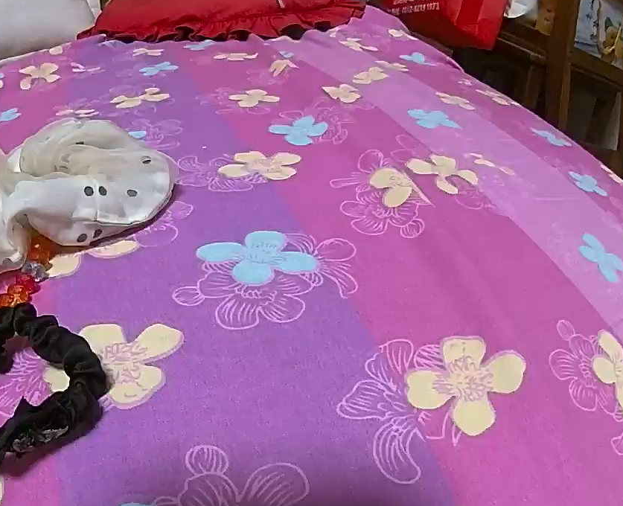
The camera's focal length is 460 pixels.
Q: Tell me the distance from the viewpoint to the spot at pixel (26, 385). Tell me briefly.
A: Approximately 12.4 centimetres.
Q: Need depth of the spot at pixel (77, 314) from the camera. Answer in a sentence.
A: The camera is 15.2 centimetres from the spot at pixel (77, 314).
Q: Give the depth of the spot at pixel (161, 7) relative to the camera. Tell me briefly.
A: About 56.5 centimetres from the camera.
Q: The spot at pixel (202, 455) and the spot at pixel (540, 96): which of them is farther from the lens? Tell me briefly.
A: the spot at pixel (540, 96)
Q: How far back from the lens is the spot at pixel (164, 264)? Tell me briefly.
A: Roughly 17.7 centimetres.
